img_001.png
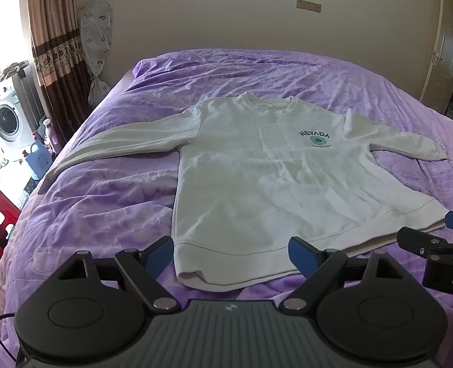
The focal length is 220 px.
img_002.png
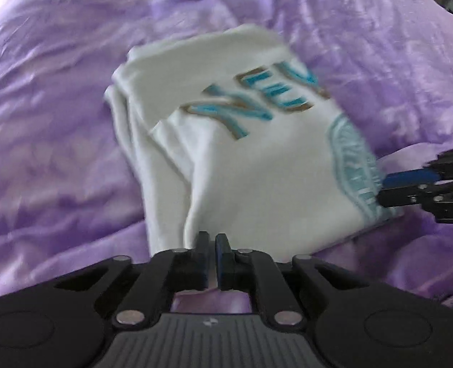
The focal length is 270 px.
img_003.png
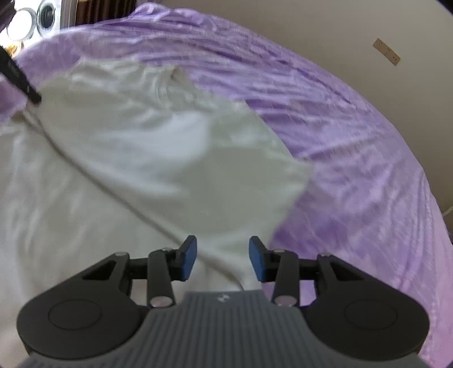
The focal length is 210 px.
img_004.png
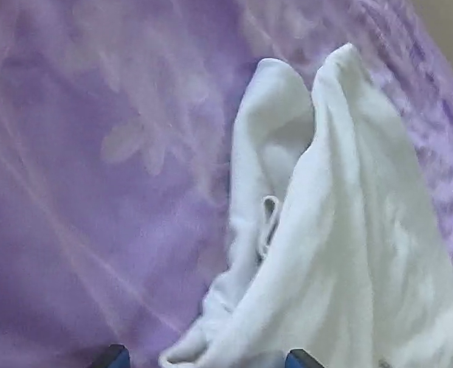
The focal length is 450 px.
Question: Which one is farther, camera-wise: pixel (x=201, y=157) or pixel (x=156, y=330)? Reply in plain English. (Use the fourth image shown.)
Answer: Of pixel (x=201, y=157) and pixel (x=156, y=330), the one farther from the camera is pixel (x=201, y=157).

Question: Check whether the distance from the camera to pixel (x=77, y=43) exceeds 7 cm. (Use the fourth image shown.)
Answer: Yes

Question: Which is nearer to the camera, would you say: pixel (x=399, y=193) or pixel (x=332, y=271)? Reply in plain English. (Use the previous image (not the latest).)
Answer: In the comparison between pixel (x=399, y=193) and pixel (x=332, y=271), the closer to the camera is pixel (x=332, y=271).

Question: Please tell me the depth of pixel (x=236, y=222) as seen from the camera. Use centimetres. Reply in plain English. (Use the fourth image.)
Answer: Pixel (x=236, y=222) has a depth from the camera of 22 cm.

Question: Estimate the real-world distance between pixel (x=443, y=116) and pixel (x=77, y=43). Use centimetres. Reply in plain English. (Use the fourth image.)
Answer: The real-world distance between pixel (x=443, y=116) and pixel (x=77, y=43) is approximately 85 cm.

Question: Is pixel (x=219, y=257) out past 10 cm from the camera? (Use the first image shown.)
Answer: Yes

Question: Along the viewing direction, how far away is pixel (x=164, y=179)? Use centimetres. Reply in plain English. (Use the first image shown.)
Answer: Pixel (x=164, y=179) lies at roughly 37 cm from the camera.

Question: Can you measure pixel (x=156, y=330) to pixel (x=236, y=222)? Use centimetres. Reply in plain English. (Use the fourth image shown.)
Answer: A straight line from pixel (x=156, y=330) to pixel (x=236, y=222) would be 7 cm long.

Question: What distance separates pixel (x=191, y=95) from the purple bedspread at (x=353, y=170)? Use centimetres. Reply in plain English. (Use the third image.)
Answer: Taking depth into account, pixel (x=191, y=95) and the purple bedspread at (x=353, y=170) are 39 cm apart.

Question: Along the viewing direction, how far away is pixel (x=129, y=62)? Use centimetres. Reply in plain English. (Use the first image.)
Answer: The camera is separated from pixel (x=129, y=62) by 178 cm.

